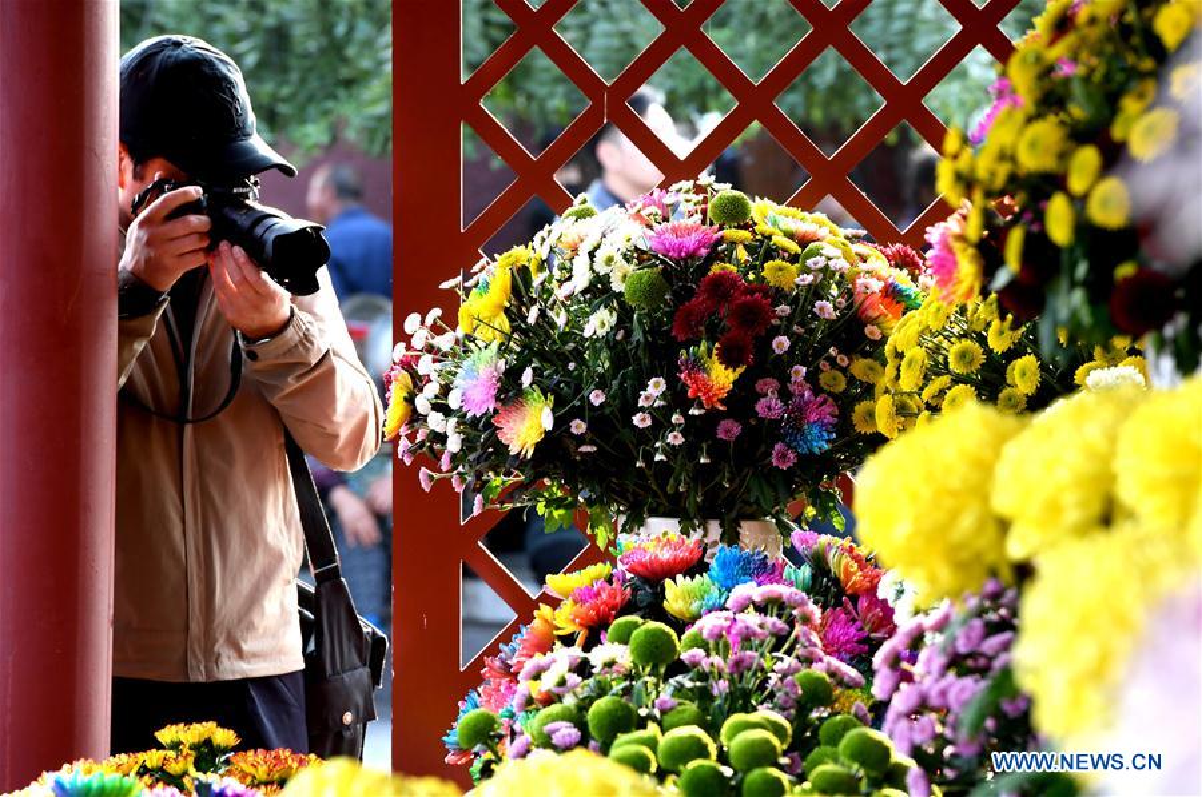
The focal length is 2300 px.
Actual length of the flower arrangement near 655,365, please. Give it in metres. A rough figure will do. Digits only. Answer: 0.6
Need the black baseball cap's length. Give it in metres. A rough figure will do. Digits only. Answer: 0.3
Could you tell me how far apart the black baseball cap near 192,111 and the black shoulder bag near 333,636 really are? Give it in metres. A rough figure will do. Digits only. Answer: 0.7
